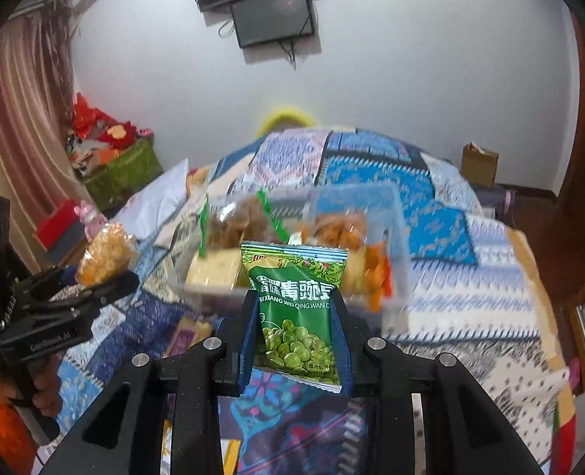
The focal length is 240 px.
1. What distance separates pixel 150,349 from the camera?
~25.6cm
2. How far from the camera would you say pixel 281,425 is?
~16.3cm
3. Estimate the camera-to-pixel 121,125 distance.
~122.6cm
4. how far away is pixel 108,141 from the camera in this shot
~112.9cm
